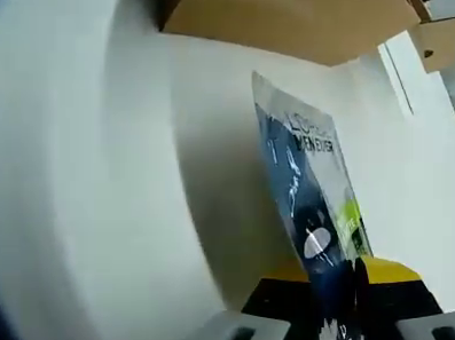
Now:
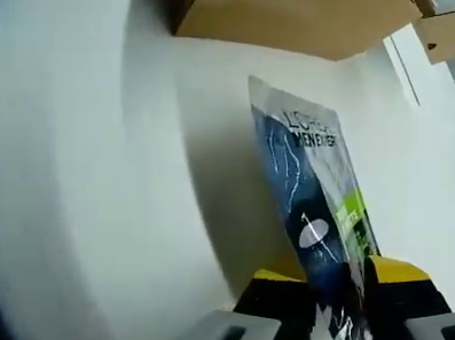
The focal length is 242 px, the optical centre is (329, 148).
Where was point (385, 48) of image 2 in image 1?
[379, 55]
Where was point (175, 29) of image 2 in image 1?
[163, 24]
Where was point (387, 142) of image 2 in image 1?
[382, 150]
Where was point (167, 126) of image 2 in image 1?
[153, 127]
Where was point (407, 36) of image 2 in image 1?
[402, 43]
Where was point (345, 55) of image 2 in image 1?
[340, 60]
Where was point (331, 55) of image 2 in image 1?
[326, 60]
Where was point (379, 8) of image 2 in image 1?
[378, 11]
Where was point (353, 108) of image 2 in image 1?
[348, 114]
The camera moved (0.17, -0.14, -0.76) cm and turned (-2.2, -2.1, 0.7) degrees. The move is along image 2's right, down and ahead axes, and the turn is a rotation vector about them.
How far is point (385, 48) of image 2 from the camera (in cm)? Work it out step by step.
In image 1: (379, 55)
Lens distortion: too large to triangulate
Estimated depth: about 33.6 cm
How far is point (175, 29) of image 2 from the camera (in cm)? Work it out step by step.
In image 1: (163, 24)
Lens distortion: too large to triangulate
Estimated depth: about 10.5 cm
